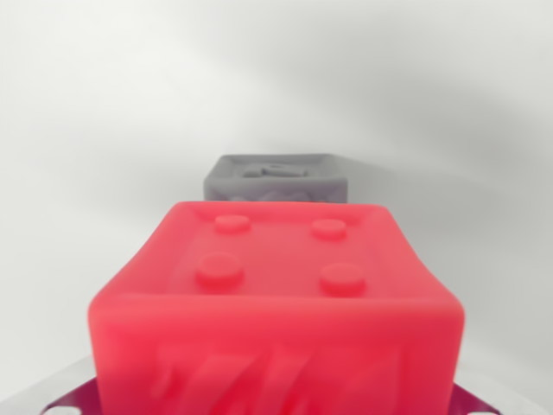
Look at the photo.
| point-to-point distance point (282, 367)–point (502, 307) (cm) | 20.6 |
| z offset point (28, 333) from point (87, 41) (cm) | 4.4 |
| sensor-to-point (25, 104) distance (cm) | 20.8 |
